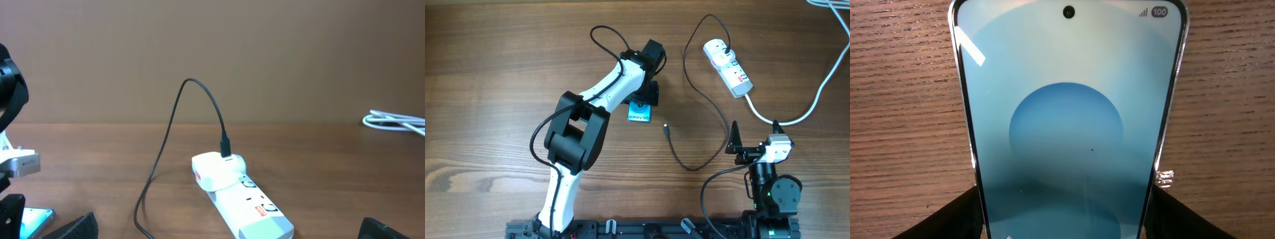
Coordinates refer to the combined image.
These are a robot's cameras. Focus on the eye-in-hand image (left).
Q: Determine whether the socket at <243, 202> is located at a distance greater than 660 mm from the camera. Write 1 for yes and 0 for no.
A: 0
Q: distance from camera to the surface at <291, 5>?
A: 554 mm.
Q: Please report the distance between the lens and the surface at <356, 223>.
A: 341 mm.
